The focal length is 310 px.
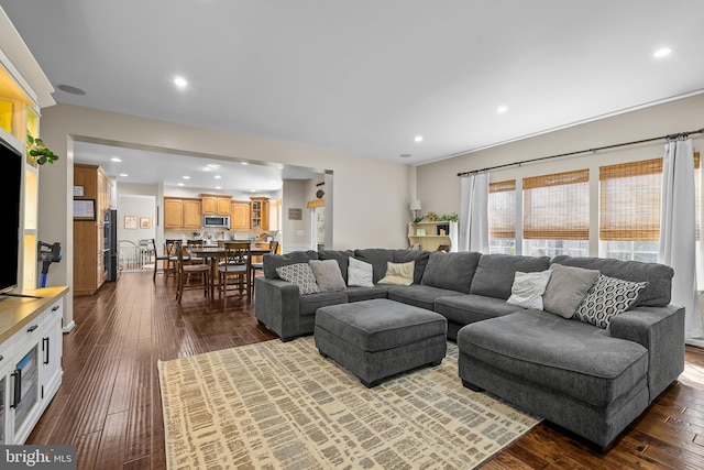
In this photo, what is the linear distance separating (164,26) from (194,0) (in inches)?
17.3

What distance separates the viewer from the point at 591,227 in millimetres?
4062

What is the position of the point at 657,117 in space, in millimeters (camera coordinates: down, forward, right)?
(-1323, 3512, 3430)

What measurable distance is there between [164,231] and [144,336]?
22.7 ft

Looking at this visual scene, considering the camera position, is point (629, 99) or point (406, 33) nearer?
point (406, 33)

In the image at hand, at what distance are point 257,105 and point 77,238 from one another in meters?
4.85

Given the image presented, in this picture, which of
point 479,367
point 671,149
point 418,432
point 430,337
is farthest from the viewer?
point 671,149

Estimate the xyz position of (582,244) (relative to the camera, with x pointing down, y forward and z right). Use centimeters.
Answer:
(13, 424, 313)

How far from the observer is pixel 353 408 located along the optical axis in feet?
6.70

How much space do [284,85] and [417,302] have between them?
2.74m

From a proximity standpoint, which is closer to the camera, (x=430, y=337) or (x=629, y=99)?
(x=430, y=337)

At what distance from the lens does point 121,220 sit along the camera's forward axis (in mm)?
9984

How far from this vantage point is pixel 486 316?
2.89 meters

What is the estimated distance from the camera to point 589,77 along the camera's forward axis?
289 centimetres

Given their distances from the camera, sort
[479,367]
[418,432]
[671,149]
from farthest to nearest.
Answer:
[671,149] > [479,367] > [418,432]

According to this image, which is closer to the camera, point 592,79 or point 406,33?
point 406,33

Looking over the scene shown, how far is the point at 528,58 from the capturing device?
2582 mm

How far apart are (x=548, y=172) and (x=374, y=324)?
3739 mm

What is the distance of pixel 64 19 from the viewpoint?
2.13 metres

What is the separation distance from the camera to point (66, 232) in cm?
357

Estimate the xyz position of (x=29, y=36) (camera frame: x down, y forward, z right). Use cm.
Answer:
(-147, 232, -240)

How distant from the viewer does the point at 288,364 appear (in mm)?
2732

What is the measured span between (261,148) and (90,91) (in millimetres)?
2045
